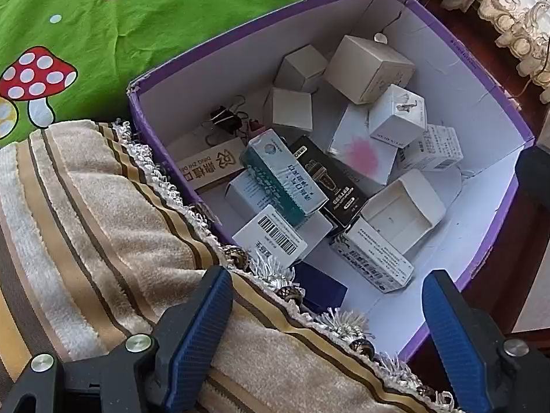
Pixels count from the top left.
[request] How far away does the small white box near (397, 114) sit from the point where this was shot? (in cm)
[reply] 31.8
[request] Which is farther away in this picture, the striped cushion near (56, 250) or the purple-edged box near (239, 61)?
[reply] purple-edged box
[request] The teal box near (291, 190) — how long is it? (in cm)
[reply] 7.0
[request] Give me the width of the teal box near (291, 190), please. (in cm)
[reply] 3.3
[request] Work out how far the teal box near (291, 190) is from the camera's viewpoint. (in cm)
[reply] 25.8
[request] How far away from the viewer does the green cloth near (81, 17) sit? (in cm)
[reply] 20.5
